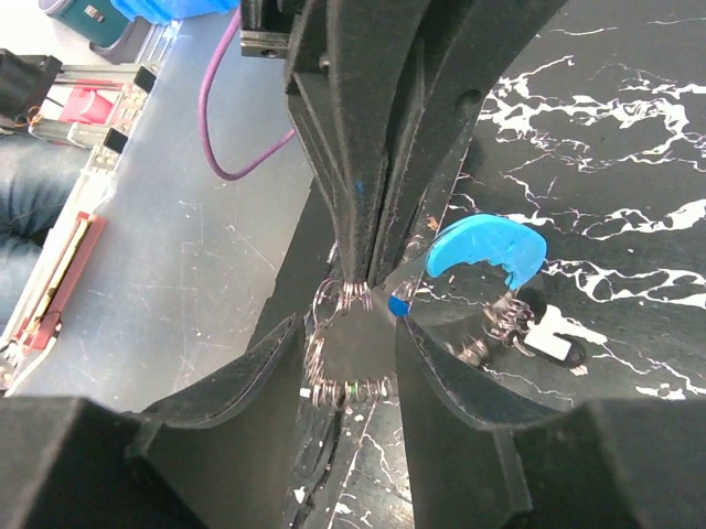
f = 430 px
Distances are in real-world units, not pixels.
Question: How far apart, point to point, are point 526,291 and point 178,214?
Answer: 43.3 cm

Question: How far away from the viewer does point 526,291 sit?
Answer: 33.8 cm

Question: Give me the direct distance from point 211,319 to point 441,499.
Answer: 44.1 cm

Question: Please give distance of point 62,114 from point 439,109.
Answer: 87.2 cm

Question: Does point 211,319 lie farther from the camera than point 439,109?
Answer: yep

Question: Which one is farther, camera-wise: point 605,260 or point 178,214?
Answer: point 178,214

